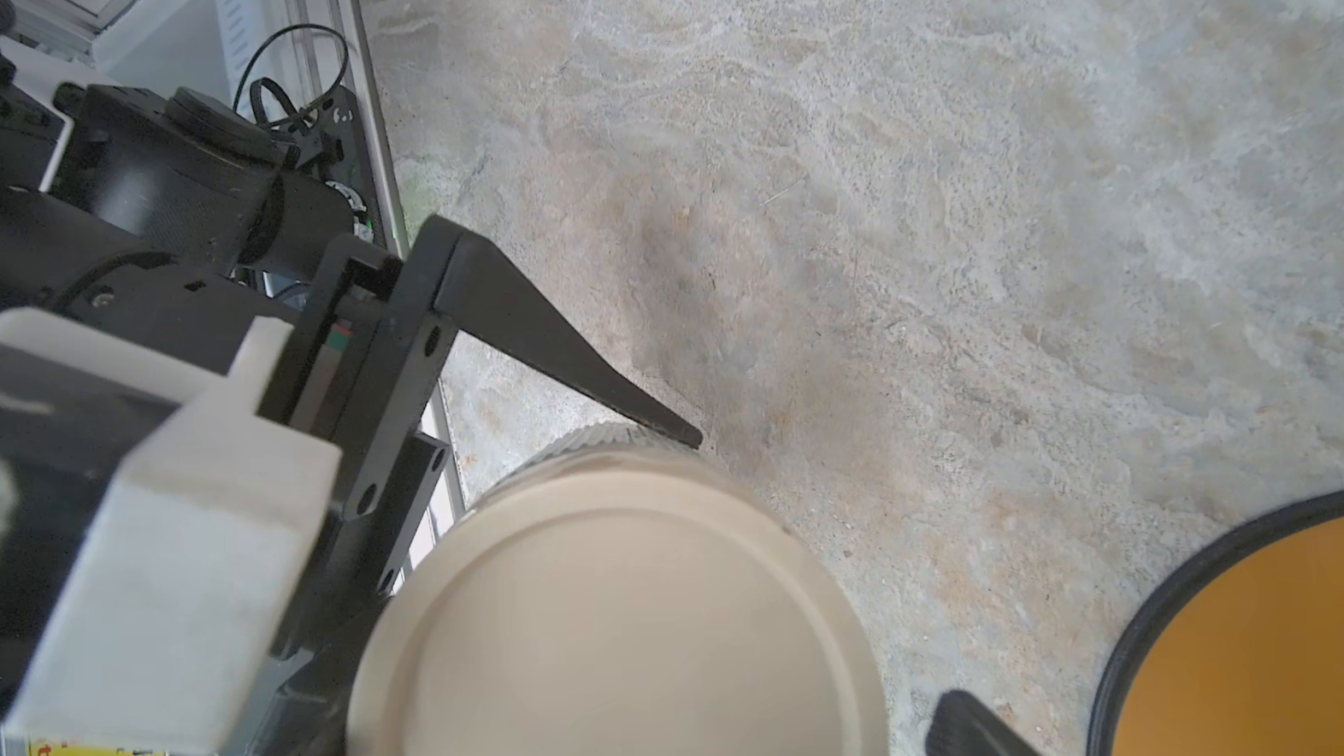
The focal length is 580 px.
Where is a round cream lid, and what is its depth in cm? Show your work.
Pixel: (616, 695)
Endpoints: (363, 658), (872, 658)
Size in pixels = 872 - 363 = 509 px
Actual size ≈ 7.1 cm
Depth = focal length × actual size / size in pixels = 580 × 7.1 / 509 = 8.1 cm
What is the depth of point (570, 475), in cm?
7.9
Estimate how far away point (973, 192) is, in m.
0.274
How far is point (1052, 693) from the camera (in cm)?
24.9
